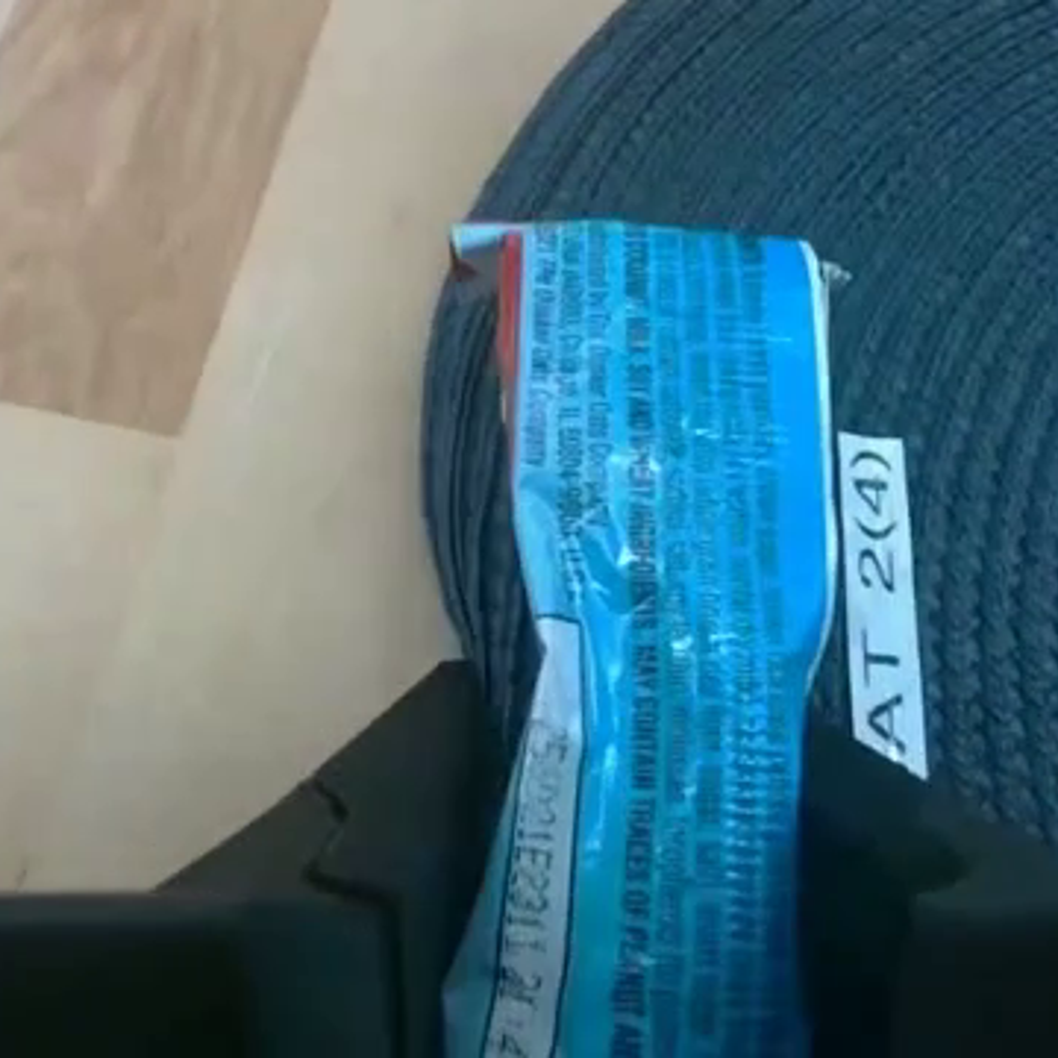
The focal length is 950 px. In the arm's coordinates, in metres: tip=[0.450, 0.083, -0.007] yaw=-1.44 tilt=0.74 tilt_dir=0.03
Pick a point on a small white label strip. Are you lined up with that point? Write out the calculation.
Small white label strip: pixel (874, 483)
Spot straight below the gripper: (575, 696)
Offset right in the picture: about 0.039 m
Offset up in the picture: about 0.029 m
Picture right, in the arm's axes = (cos(yaw), sin(yaw)) = (cos(-1.44), sin(-1.44)) = (0.130, -0.991)
Picture up, in the arm's axes = (-sin(yaw), cos(yaw)) = (0.991, 0.130)
Move = offset right * picture right + offset up * picture up = 0.039 * (0.130, -0.991) + 0.029 * (0.991, 0.130) = (0.034, -0.035) m
Target = tip + move = (0.450, 0.083) + (0.034, -0.035) = (0.484, 0.048) m
Distance to move = sqrt(0.034^2 + (-0.035)^2) = 0.049 m
Lined up (within 0.02 m)? 0.049 >= 0.02, so no
